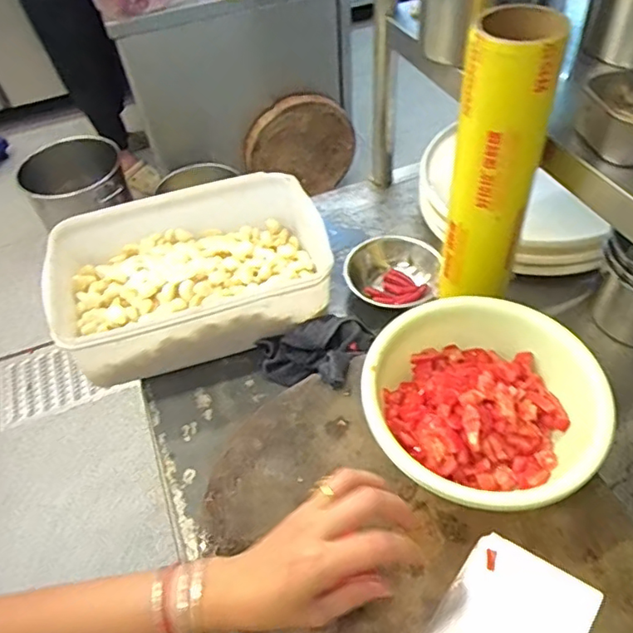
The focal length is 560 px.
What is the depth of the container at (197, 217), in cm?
82.2
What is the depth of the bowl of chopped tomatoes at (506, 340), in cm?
56.9
